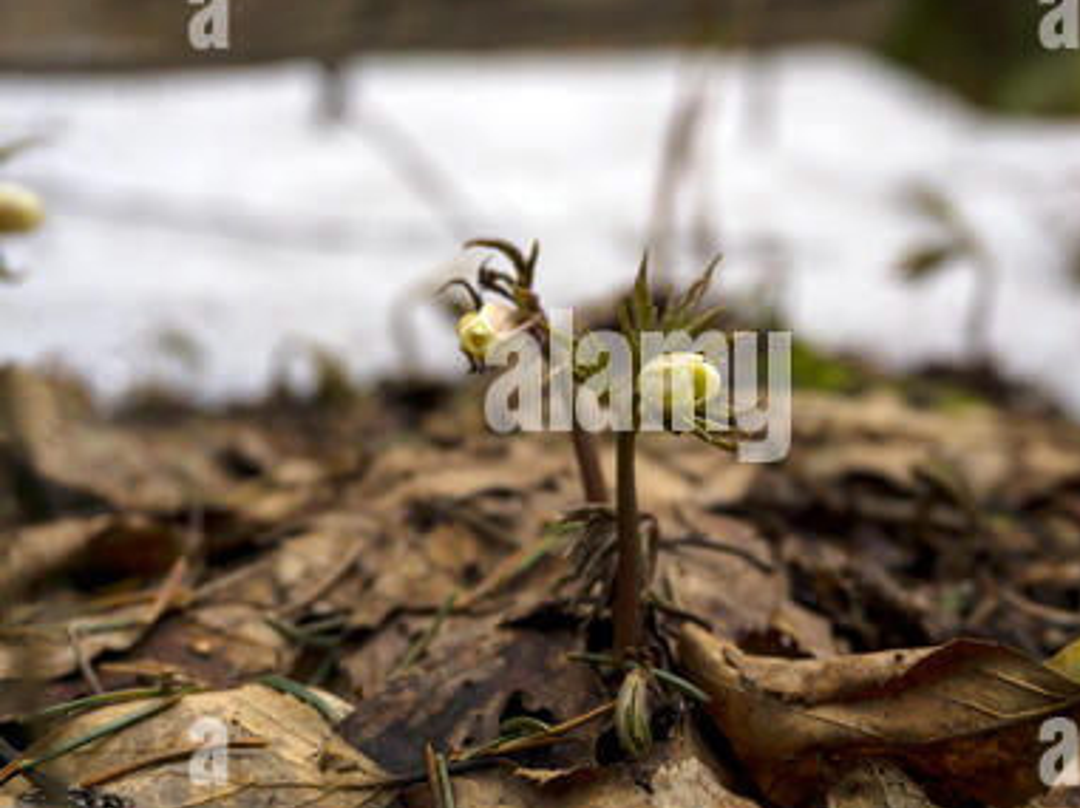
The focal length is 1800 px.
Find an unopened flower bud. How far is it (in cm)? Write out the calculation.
Position in the image: (633, 715)
Endpoints: (633, 670), (636, 755)
Apparent size = sqrt((636 - 633)^2 + (755 - 670)^2) = 85 px
True size: about 1.4 cm
Depth = focal length * true size / apparent size = 1800 * 1.4 / 85 = 29.6 cm
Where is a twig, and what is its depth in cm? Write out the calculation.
Position in the image: (162, 761)
Endpoints: (77, 783), (265, 741)
Apparent size = sqrt((265 - 77)^2 + (783 - 741)^2) = 193 px
True size: about 3.2 cm
Depth = focal length * true size / apparent size = 1800 * 3.2 / 193 = 29.8 cm
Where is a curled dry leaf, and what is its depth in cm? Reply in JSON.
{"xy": [888, 715], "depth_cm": 30.3}
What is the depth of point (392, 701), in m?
0.318
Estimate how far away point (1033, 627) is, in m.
0.377
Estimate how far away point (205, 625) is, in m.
0.361
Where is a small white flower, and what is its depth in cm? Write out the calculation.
Position in the image: (678, 381)
Endpoints: (639, 384), (721, 378)
Apparent size = sqrt((721 - 639)^2 + (384 - 378)^2) = 82 px
True size: about 1.3 cm
Depth = focal length * true size / apparent size = 1800 * 1.3 / 82 = 28.5 cm
